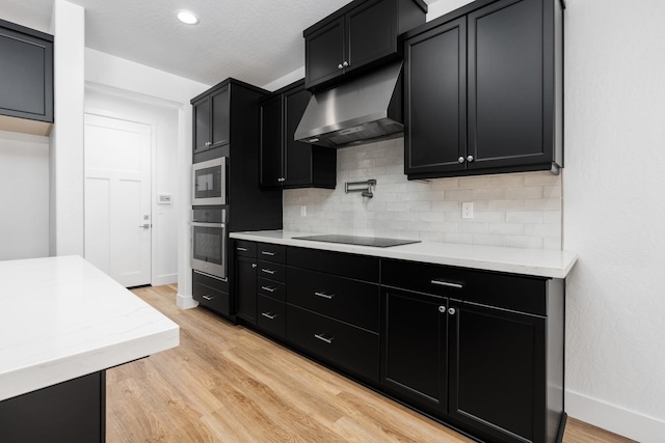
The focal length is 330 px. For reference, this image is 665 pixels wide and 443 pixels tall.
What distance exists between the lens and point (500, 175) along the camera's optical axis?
2.15m

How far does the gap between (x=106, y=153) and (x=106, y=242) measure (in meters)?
1.26

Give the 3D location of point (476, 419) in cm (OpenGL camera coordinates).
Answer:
(72, -99, -163)

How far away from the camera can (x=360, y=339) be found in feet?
7.09

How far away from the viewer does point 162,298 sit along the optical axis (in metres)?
4.42

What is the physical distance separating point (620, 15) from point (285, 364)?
3004mm

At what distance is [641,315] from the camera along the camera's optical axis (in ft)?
5.64

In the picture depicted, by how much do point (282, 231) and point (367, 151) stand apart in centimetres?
137

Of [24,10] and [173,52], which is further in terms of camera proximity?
[173,52]

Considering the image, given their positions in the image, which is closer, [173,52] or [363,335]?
[363,335]

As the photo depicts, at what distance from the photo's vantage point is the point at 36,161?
278 centimetres

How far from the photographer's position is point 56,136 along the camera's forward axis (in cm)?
242

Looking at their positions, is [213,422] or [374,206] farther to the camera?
[374,206]

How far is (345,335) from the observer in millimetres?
2258

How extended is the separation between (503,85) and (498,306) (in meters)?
1.20

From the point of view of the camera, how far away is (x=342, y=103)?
255 centimetres

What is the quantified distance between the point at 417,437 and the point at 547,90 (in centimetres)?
192

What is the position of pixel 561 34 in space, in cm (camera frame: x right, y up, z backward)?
(132, 108, -189)

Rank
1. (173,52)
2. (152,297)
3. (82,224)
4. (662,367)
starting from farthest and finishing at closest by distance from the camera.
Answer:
(152,297), (173,52), (82,224), (662,367)

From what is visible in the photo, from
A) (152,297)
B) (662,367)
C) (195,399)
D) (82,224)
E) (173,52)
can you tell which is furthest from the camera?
(152,297)

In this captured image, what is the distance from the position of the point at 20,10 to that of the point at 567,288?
4432mm

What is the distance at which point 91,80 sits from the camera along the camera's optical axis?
323cm

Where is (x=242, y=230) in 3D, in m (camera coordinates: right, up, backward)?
(-0.95, -0.10, -3.48)
